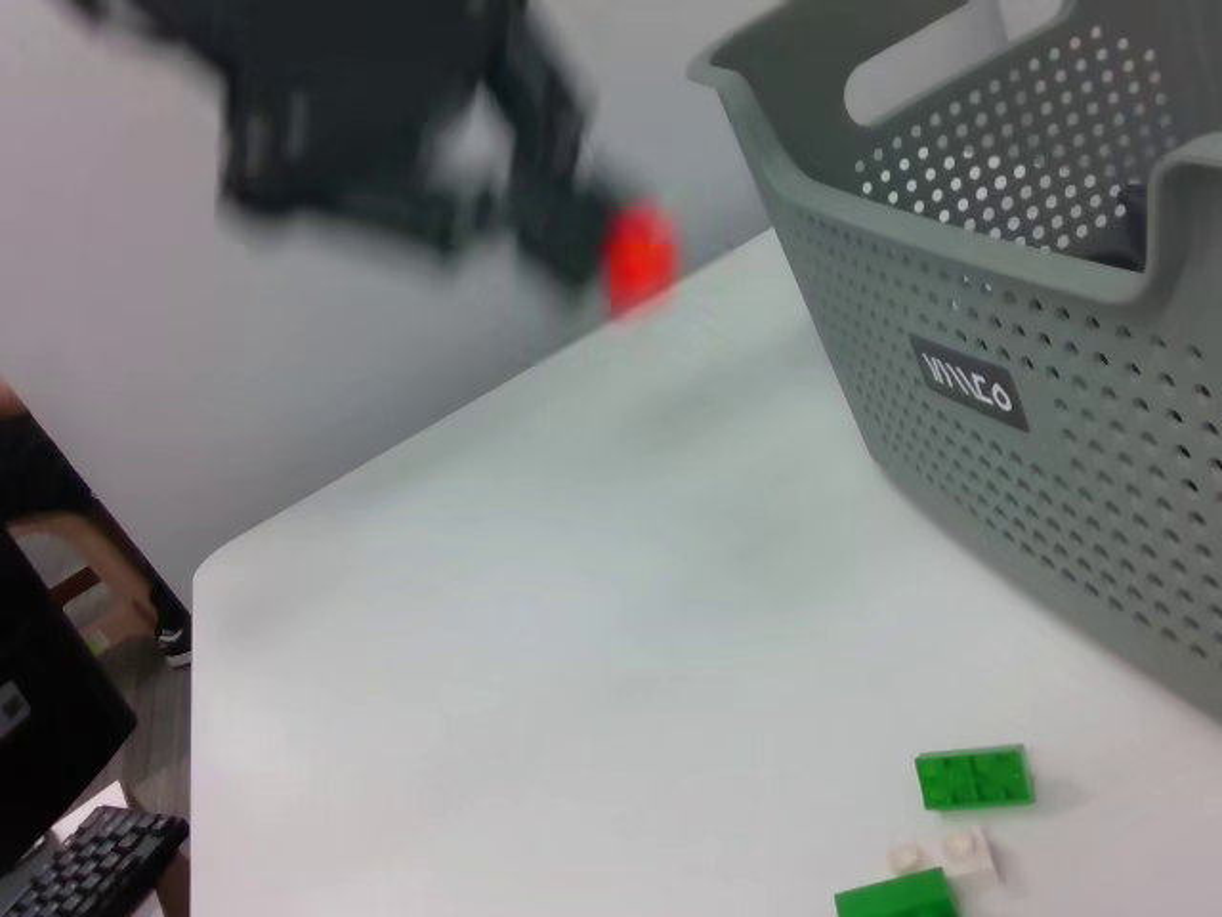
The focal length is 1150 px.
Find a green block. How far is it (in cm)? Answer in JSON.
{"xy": [978, 778], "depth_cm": 35.4}
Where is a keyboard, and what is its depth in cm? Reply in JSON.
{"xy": [111, 860], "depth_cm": 86.2}
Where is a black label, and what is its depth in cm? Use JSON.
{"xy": [961, 377], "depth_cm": 35.9}
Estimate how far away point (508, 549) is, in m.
0.608
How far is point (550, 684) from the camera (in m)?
0.497
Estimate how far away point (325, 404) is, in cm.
83.2
